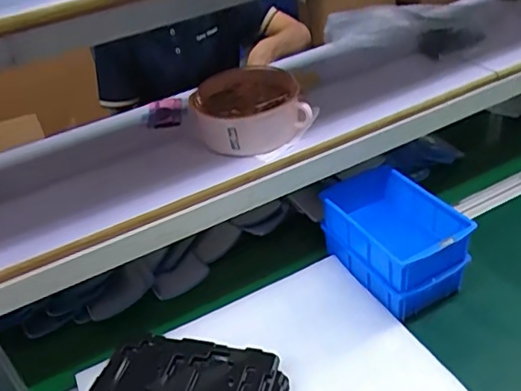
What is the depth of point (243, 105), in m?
0.72
